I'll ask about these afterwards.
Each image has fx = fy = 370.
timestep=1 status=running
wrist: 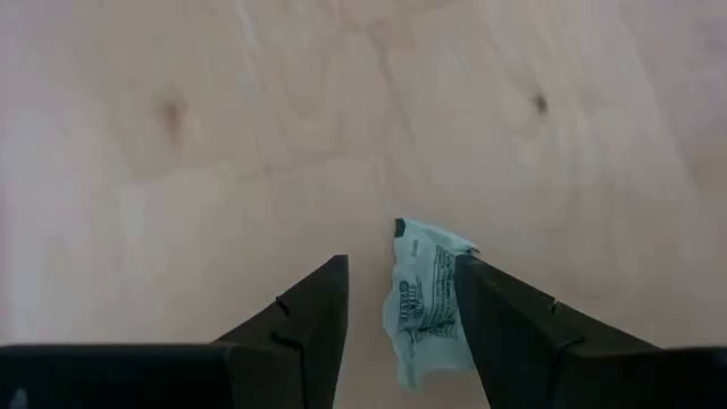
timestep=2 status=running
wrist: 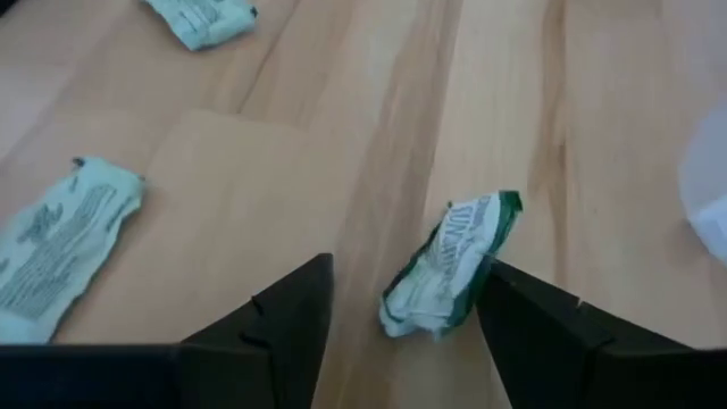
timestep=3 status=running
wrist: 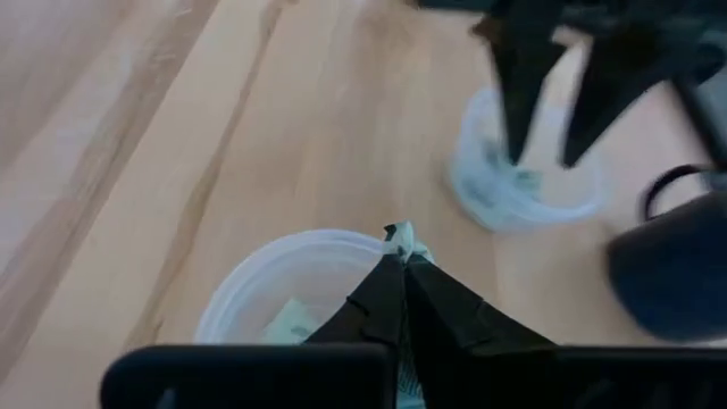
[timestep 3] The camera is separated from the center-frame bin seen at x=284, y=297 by eighteen centimetres.
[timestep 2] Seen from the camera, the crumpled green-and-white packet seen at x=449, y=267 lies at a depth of nine centimetres.
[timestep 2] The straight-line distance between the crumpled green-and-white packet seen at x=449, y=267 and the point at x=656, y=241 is eight centimetres.
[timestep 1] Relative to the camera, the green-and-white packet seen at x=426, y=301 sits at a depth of eleven centimetres.
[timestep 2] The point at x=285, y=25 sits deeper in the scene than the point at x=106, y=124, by two centimetres.
